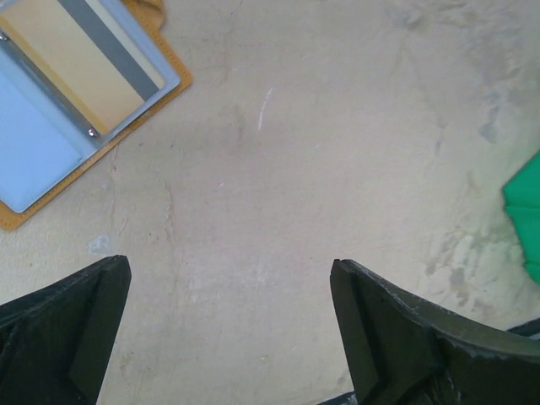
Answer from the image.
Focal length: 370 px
camera distance: the point at [453, 207] less than the point at [275, 120]? (yes/no)
no
Guess how far the point at [88, 89] is from the lens. Answer in centimeters.
22.0 cm
Which one is less deep in the scene, the point at [433, 18] or the point at [317, 137]?
the point at [317, 137]
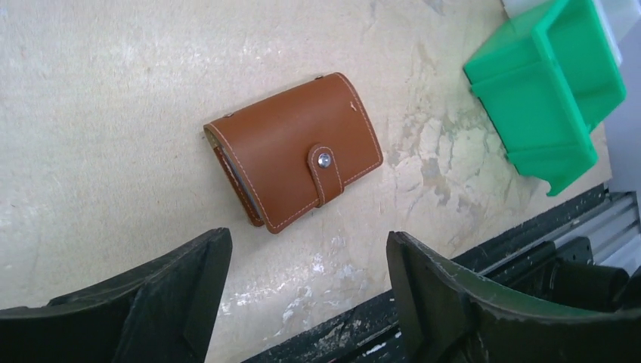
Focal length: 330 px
camera distance: the point at [492, 58] less than the point at [224, 337]? (yes/no)
no
Guess how far the point at [301, 267] is from the lens. Answer in centimeters.
22.9 cm
Which one is less deep in the scene, the point at [257, 212] or the point at [626, 252]?
the point at [257, 212]
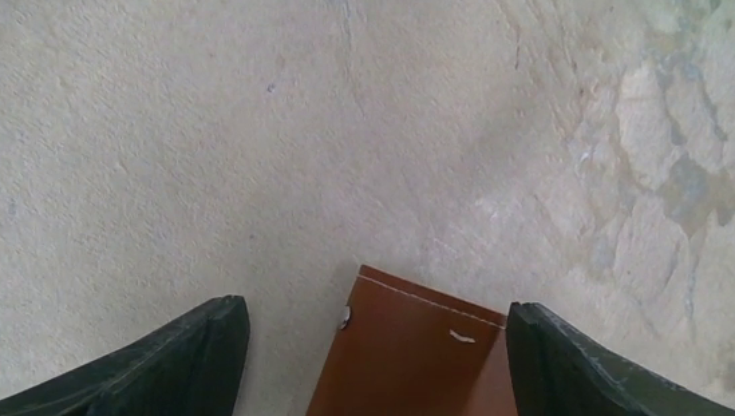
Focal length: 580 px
camera distance: the point at [643, 95] less than the point at [125, 214]? (yes/no)
no
Guess how far the point at [549, 185] is from the lens. Answer in centimeters.
19.1 cm
Which one is less deep in the scene, the point at [558, 191] or the point at [8, 376]?
the point at [8, 376]
